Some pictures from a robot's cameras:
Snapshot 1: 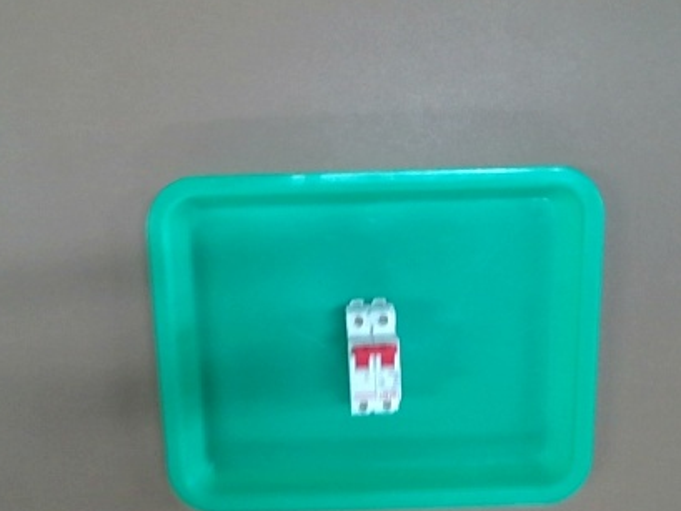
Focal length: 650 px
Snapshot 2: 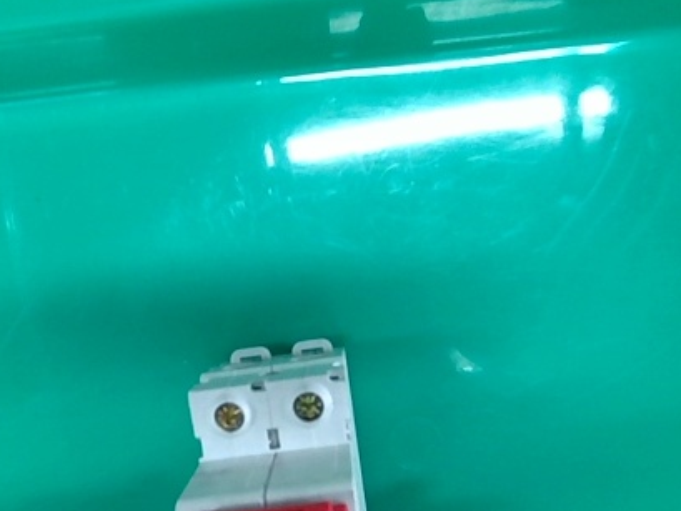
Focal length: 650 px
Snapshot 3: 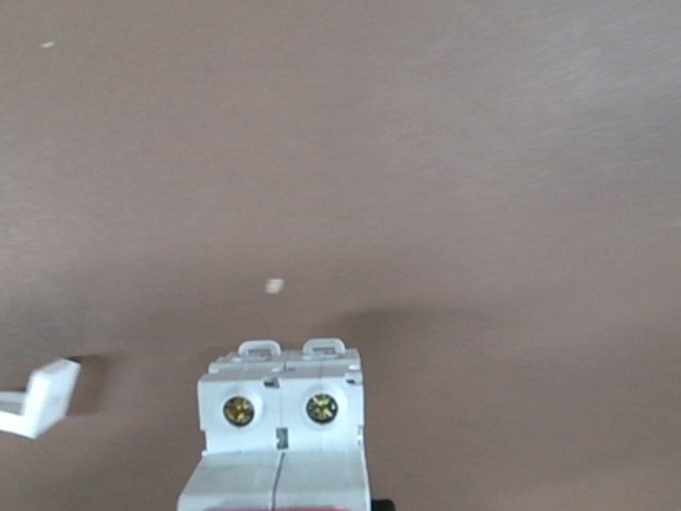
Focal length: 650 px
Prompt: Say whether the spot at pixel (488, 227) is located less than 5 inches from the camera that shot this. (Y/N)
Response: N

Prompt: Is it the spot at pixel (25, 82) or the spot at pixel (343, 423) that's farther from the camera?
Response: The spot at pixel (25, 82) lies farther out.

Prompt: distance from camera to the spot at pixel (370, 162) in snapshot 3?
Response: The camera is 7.9 inches from the spot at pixel (370, 162) in snapshot 3.

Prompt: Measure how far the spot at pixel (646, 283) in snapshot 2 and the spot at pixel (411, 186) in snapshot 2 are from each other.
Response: Around 2.8 inches, point to point.

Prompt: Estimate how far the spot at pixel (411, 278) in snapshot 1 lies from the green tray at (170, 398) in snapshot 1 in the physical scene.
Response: Around 8.3 inches.

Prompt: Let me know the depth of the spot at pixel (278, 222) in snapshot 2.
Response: Close to 7.1 inches.

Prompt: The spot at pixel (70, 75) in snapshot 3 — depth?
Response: Roughly 7.9 inches from the viewpoint.

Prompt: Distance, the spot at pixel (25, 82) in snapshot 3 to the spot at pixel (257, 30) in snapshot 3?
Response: Straight line: 2.9 inches.

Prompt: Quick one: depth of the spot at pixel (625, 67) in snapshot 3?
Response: 7.7 inches, roughly.

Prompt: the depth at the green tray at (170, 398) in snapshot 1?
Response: About 19.5 inches from the camera.

